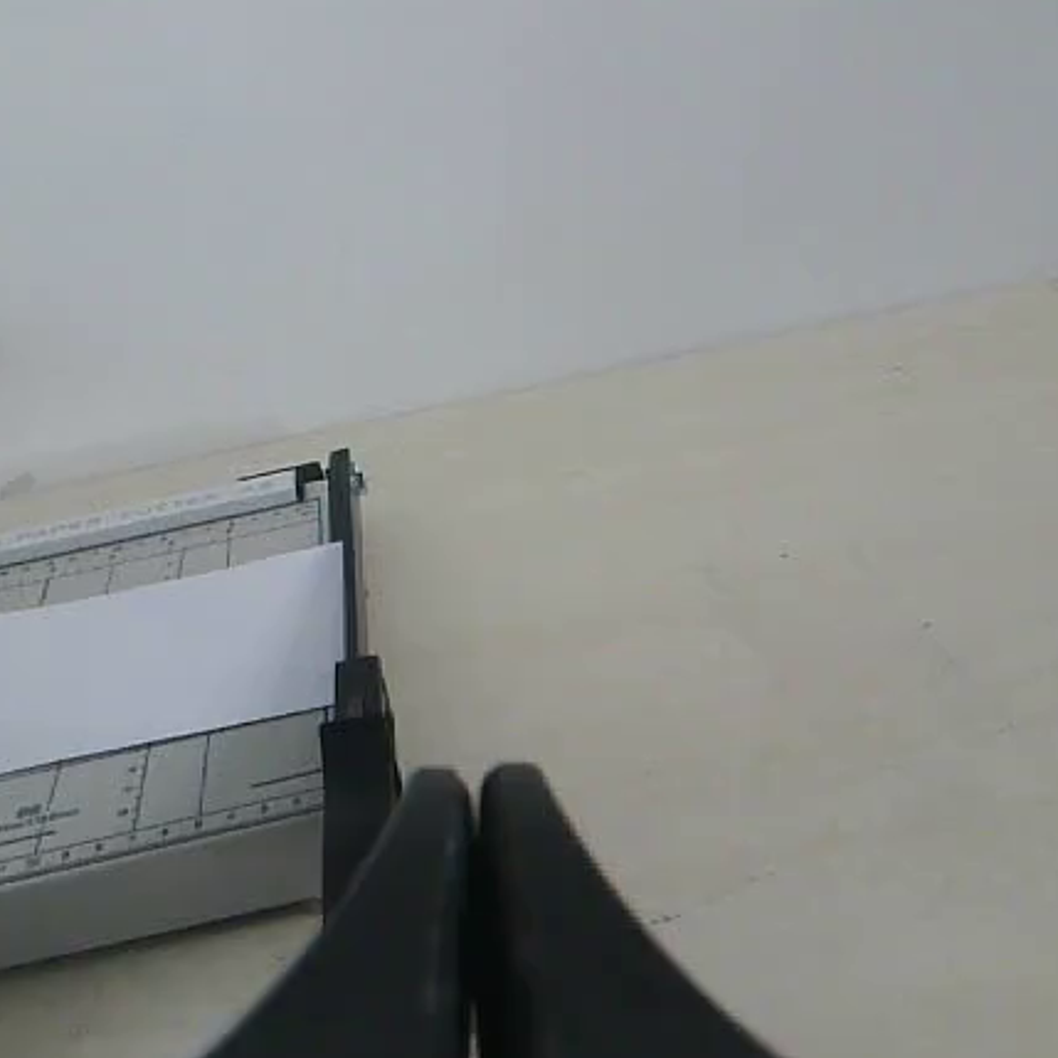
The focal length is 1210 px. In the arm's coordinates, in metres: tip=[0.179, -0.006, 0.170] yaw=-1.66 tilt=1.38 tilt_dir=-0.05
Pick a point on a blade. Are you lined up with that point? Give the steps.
Blade: at (353, 726)
Spot straight below the gripper: below the image
Gap right in the image ~ -0.058 m
Gap up in the image ~ 0.181 m
Image right, in the arm's axes = (cos(yaw), sin(yaw)) = (cos(-1.66), sin(-1.66)) = (-0.089, -0.996)
Image up, in the arm's axes = (-sin(yaw), cos(yaw)) = (0.996, -0.089)
Move = gap right * image right + gap up * image up = -0.058 * (-0.089, -0.996) + 0.181 * (0.996, -0.089) = (0.185, 0.042) m
Goal = tip + move = (0.179, -0.006) + (0.185, 0.042) = (0.364, 0.036) m
Distance to move = sqrt(0.185**2 + 0.042**2) = 0.190 m
Lined up (within 0.02 m)? 0.190 >= 0.02, so no
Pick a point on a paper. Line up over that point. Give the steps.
Paper: at (139, 662)
Spot straight below the gripper: below the image
Gap right in the image ~ -0.155 m
Gap up in the image ~ 0.273 m
Image right, in the arm's axes = (cos(yaw), sin(yaw)) = (cos(-1.66), sin(-1.66)) = (-0.089, -0.996)
Image up, in the arm's axes = (-sin(yaw), cos(yaw)) = (0.996, -0.089)
Move = gap right * image right + gap up * image up = -0.155 * (-0.089, -0.996) + 0.273 * (0.996, -0.089) = (0.286, 0.130) m
Goal = tip + move = (0.179, -0.006) + (0.286, 0.130) = (0.465, 0.124) m
Distance to move = sqrt(0.286**2 + 0.130**2) = 0.314 m
Lined up before moving (within 0.02 m)? 0.314 >= 0.02, so no
